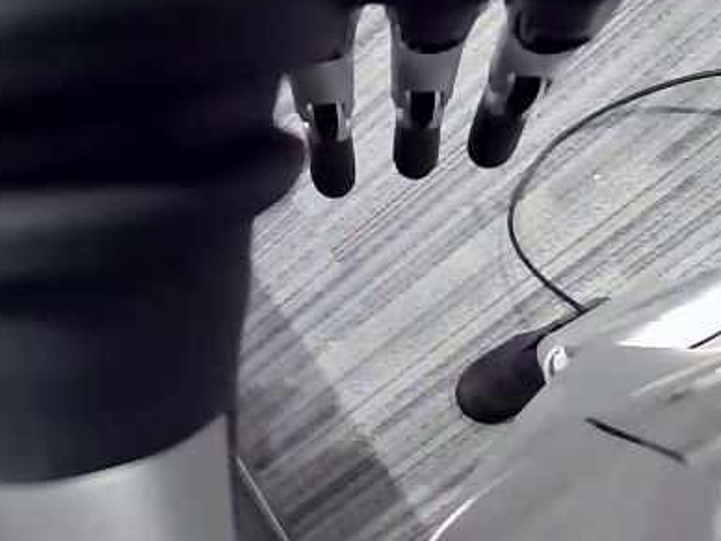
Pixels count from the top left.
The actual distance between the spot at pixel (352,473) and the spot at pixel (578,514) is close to 53.8 centimetres.
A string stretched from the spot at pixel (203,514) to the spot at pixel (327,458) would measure 59.0 centimetres.
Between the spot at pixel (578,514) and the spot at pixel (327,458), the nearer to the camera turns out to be the spot at pixel (578,514).
